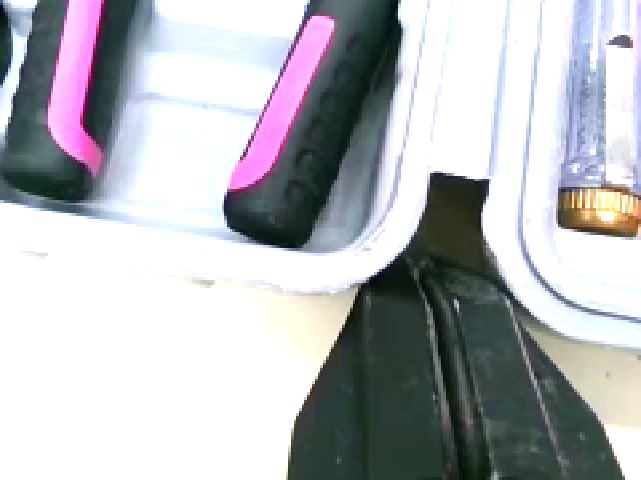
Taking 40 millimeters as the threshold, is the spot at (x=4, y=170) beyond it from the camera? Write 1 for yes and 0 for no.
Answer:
1
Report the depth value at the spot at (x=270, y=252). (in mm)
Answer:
79 millimeters
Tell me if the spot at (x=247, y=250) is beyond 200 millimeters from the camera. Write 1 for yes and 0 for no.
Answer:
0
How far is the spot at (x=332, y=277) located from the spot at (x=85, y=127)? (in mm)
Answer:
40 millimeters
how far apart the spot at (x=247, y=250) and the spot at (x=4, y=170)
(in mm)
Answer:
35 millimeters
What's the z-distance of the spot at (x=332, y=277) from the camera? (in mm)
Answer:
76 millimeters
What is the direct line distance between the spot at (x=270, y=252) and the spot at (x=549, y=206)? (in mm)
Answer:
35 millimeters
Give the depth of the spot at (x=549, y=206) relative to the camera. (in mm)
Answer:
79 millimeters
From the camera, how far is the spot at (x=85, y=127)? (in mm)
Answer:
88 millimeters
